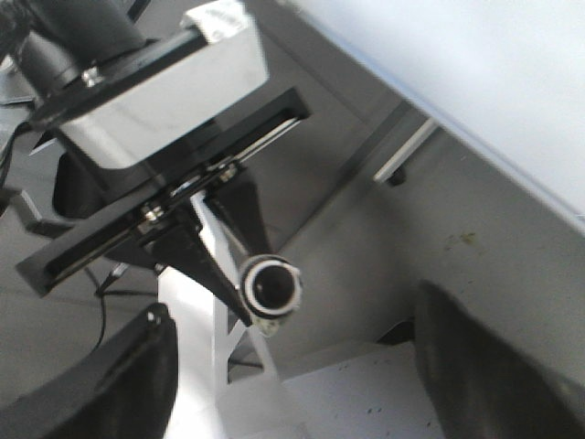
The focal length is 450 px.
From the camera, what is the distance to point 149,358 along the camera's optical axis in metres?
0.094

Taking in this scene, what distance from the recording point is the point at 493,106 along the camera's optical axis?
15.54 inches

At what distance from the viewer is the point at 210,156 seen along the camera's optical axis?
202 mm

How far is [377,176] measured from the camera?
3.883ft

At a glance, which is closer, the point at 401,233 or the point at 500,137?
the point at 500,137

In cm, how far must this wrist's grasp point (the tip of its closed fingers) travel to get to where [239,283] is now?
4.9

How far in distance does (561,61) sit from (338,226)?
980 mm

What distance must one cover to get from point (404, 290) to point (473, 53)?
808 mm

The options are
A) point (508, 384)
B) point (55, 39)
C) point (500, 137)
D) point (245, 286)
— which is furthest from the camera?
point (500, 137)

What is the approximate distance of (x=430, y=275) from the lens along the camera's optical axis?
3.544ft

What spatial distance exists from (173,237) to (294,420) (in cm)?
47.0

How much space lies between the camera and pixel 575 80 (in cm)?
30.6

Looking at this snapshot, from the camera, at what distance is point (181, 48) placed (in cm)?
13.6

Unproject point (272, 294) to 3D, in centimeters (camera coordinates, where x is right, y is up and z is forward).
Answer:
(-0.6, -3.1, 16.2)

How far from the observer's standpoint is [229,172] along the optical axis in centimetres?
21.6

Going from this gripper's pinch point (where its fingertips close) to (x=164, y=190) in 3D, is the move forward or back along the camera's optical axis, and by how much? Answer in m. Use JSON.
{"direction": "forward", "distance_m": 0.082}

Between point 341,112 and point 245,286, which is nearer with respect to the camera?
point 245,286

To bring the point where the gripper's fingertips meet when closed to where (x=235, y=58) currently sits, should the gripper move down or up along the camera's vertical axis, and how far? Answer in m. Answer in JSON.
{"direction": "up", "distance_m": 0.080}

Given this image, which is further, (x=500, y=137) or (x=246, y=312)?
(x=500, y=137)

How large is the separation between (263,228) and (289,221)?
1051 mm

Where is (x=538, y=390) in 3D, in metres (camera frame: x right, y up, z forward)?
(0.038, -0.028, 0.070)

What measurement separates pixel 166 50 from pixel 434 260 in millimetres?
1038

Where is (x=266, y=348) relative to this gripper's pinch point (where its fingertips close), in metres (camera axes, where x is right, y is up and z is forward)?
(-0.034, -0.155, 0.488)

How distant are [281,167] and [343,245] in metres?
0.290

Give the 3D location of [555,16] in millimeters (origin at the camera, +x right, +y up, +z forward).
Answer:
(174, 126, 296)

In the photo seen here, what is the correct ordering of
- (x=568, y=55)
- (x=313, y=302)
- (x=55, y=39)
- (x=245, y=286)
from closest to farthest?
1. (x=245, y=286)
2. (x=55, y=39)
3. (x=568, y=55)
4. (x=313, y=302)

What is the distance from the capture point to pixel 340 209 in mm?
1291
